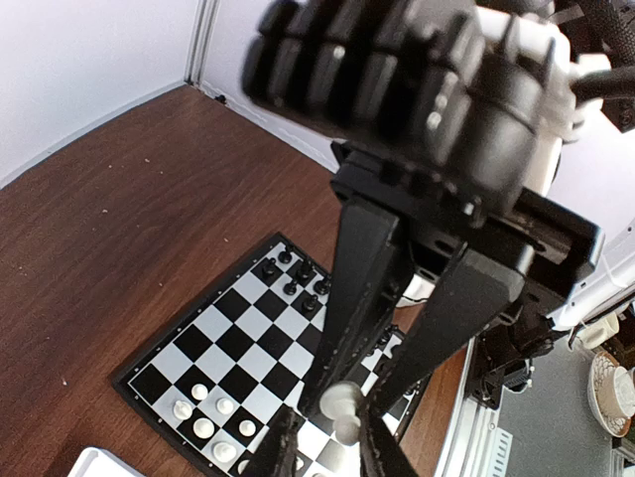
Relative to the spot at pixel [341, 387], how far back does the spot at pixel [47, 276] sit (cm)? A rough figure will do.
approximately 19 centimetres
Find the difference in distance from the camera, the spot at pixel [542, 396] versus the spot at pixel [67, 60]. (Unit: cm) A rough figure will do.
approximately 13 centimetres
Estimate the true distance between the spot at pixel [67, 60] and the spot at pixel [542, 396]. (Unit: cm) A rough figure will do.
approximately 94 centimetres
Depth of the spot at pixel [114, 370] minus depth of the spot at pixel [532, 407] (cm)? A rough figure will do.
approximately -17 centimetres
